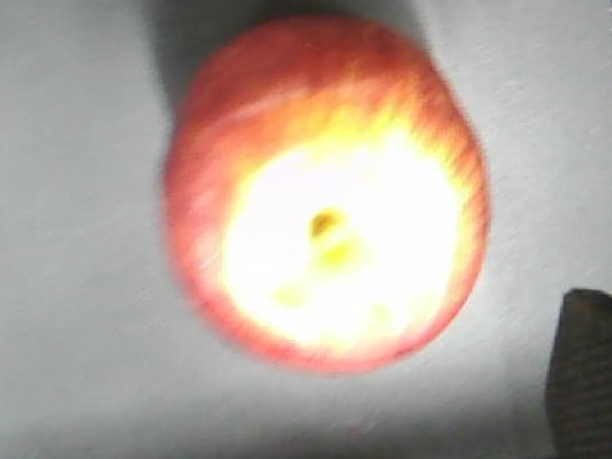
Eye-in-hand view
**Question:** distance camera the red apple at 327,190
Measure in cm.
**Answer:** 16.6cm.

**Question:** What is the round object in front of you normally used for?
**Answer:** Eating

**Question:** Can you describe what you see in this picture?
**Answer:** A red apple with a bright, overexposed glare on it sits on a plain grey-white surface, with a dark ridged object at the lower right edge.

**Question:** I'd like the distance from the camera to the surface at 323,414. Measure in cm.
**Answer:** 26.6cm.

